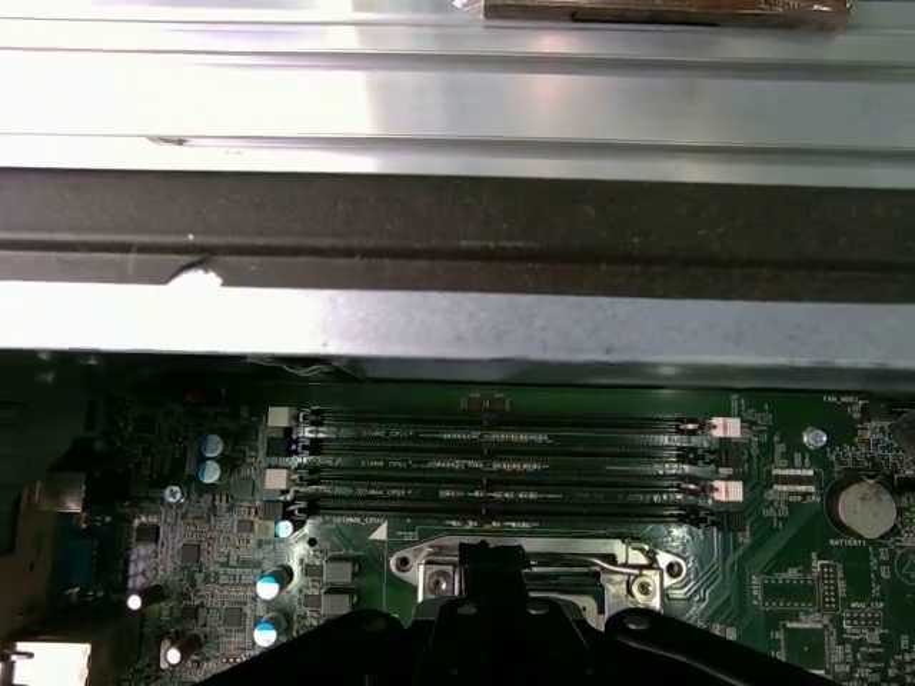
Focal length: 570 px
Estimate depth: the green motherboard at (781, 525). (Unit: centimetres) 19.9cm.
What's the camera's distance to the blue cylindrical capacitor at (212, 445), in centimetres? 19.3cm.
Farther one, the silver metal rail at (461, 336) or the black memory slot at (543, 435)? The black memory slot.
